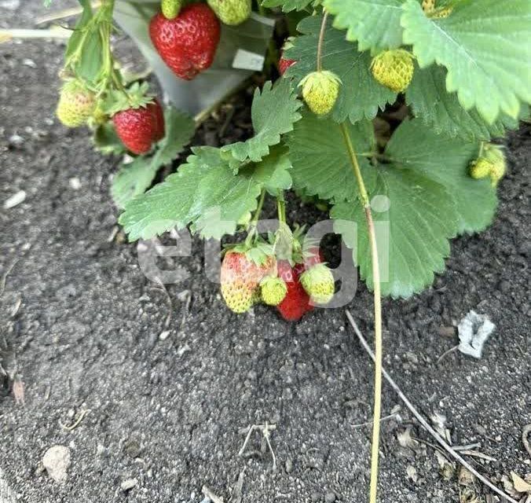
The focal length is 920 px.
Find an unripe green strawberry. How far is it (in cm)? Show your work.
Pixel: (243, 279)
Opposite edges: (233, 310), (249, 257)
Size in pixels = sqrt((249 - 233)^2 + (310 - 257)^2) = 55 px
True size: about 2.9 cm
Depth = focal length * true size / size in pixels = 920 * 2.9 / 55 = 48.5 cm
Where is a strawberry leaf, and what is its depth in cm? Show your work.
Pixel: (416, 209)
Opposite edges: (371, 288), (457, 138)
Size in pixels = sqrt((457 - 371)^2 + (288 - 138)^2) = 173 px
True size: about 9.4 cm
Depth = focal length * true size / size in pixels = 920 * 9.4 / 173 = 50.0 cm
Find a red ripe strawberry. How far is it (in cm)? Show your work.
Pixel: (187, 39)
Opposite edges: (173, 72), (202, 3)
Size in pixels = sqrt((202 - 173)^2 + (72 - 3)^2) = 75 px
True size: about 4.3 cm
Depth = focal length * true size / size in pixels = 920 * 4.3 / 75 = 52.7 cm
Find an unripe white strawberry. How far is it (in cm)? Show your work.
Pixel: (320, 91)
Opposite edges: (318, 115), (322, 70)
Size in pixels = sqrt((322 - 318)^2 + (115 - 70)^2) = 45 px
True size: about 2.2 cm
Depth = focal length * true size / size in pixels = 920 * 2.2 / 45 = 45.0 cm
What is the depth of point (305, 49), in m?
0.464
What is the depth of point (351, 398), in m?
0.500
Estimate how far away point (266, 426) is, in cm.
49.4
